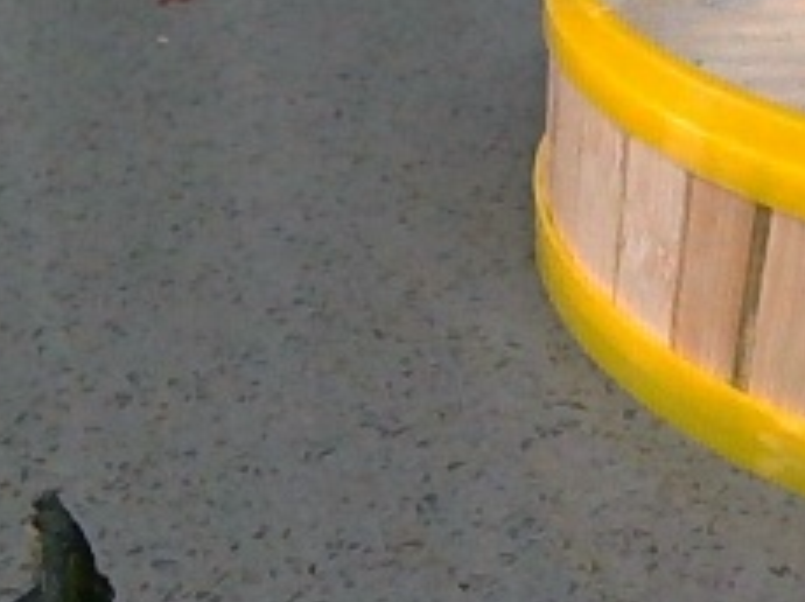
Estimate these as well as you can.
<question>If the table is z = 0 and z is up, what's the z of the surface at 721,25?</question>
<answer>33 mm.</answer>
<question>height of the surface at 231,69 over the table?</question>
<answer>0 mm.</answer>
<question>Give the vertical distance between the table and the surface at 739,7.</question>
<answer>34 mm.</answer>
